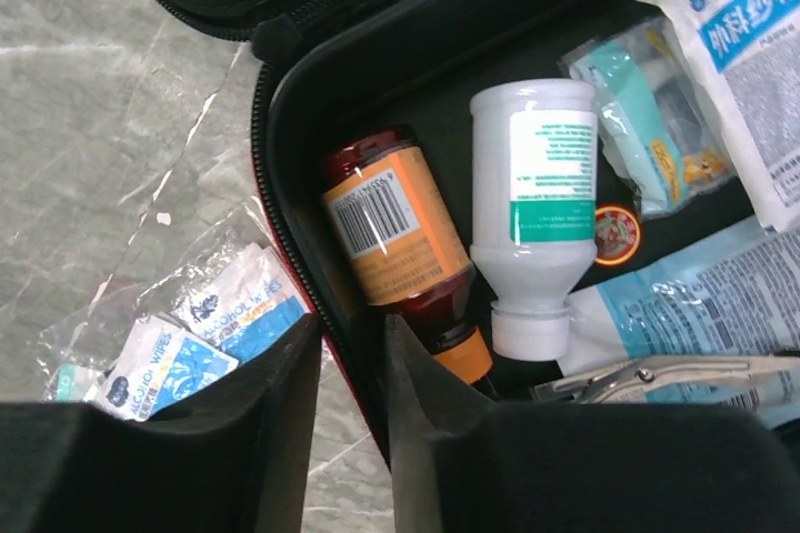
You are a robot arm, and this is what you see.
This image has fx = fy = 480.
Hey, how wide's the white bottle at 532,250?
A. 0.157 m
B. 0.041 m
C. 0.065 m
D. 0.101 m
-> B.
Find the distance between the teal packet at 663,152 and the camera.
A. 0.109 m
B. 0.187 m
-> B.
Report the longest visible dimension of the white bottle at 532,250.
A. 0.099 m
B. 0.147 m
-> A.
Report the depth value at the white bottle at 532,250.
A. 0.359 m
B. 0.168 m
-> B.
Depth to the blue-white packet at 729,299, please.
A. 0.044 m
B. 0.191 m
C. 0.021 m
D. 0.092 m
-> B.
